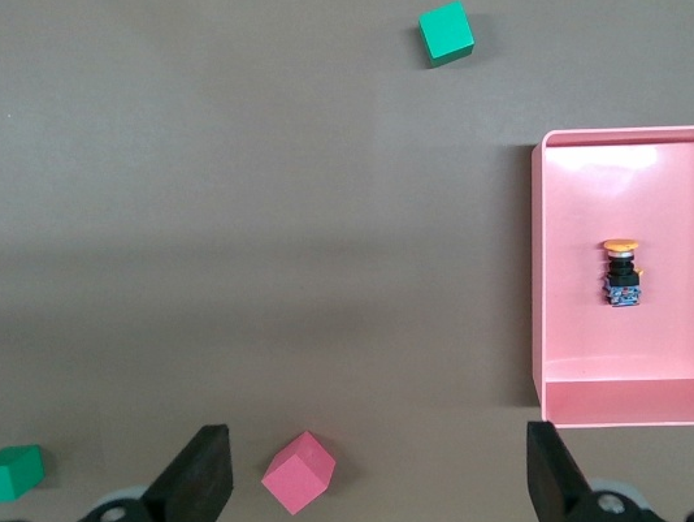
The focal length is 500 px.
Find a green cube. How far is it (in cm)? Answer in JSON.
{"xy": [445, 29], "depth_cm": 54.4}
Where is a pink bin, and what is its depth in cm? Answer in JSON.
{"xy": [679, 358], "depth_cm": 63.1}
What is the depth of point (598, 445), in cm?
65.5
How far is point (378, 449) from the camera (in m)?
0.671
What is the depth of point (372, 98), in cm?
60.3
